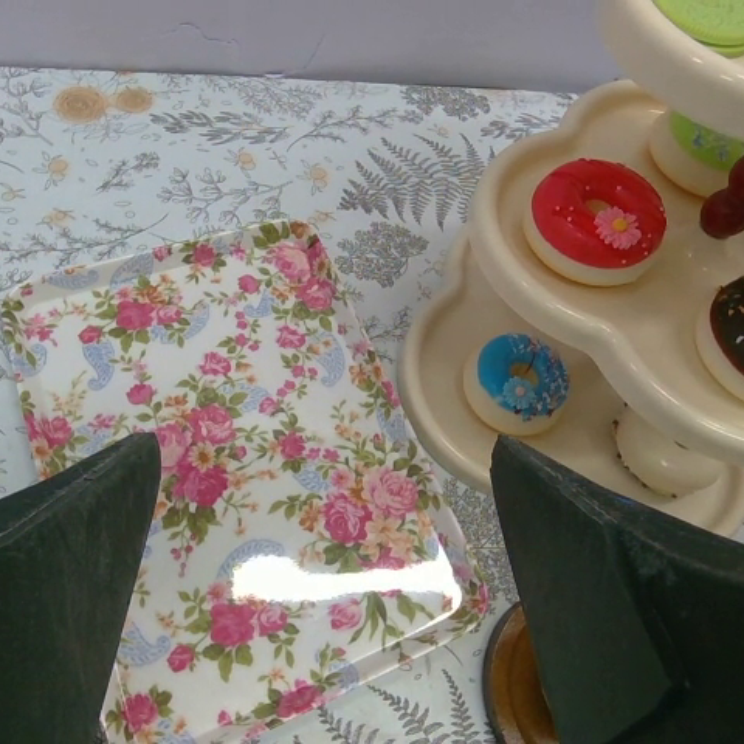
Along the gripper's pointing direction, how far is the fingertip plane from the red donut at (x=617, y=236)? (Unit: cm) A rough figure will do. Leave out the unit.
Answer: 15
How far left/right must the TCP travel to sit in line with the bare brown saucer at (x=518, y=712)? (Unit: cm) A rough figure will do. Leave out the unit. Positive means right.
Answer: +10
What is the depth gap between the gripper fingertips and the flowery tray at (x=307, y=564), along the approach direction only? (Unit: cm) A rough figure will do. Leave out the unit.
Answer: 6
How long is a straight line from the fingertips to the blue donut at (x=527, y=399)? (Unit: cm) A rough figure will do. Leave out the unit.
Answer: 26
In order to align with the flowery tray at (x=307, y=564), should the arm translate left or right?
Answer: left
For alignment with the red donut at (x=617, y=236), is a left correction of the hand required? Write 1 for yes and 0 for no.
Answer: 0
